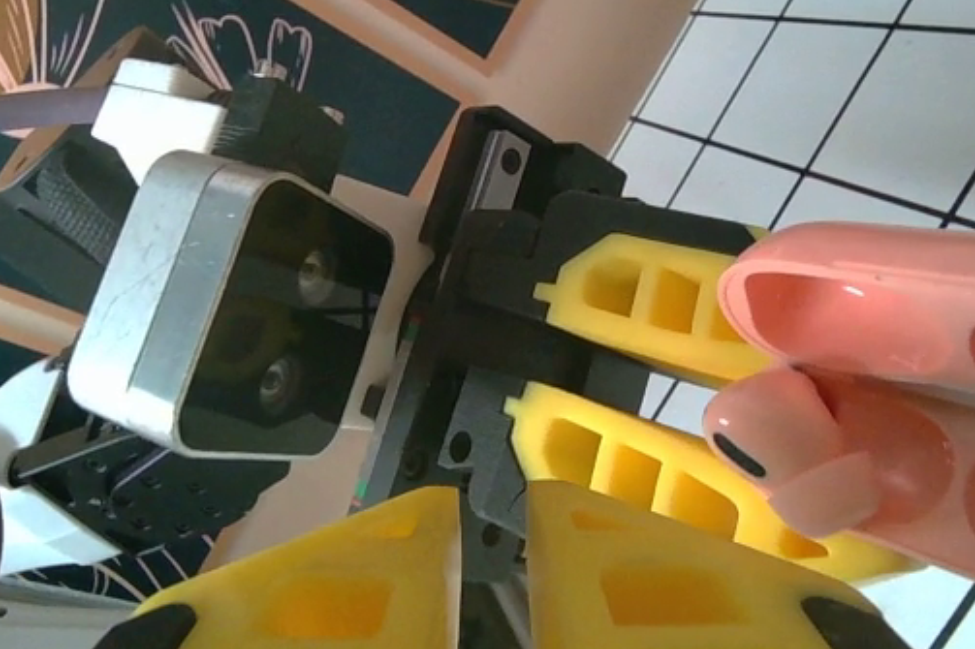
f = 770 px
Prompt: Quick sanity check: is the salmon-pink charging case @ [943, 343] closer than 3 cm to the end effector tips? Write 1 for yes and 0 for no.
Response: 0

